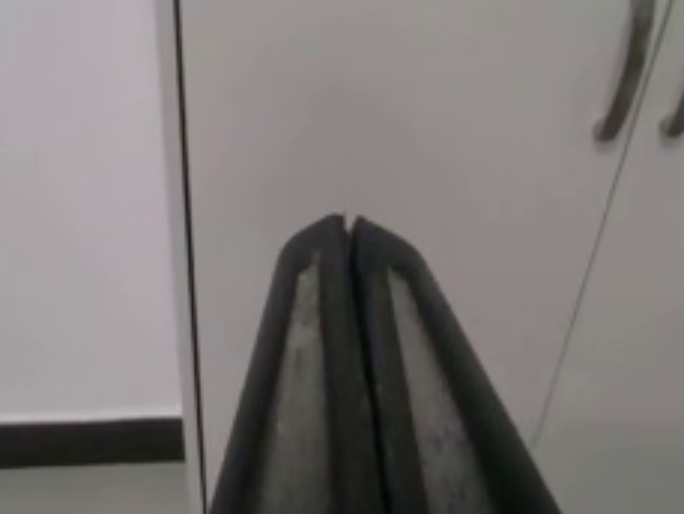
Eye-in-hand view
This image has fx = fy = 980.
Is the handles at [634, 58] located more distant from the camera compared to point [37, 389]? True or false? False
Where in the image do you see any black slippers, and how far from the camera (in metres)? No black slippers visible
What depth would a depth sensor at the camera report for point [219, 237], in metres? Leave out the unit. 0.545
How far is point [413, 16] from me, looking through this camera, in metres? Leave out the unit. 0.480
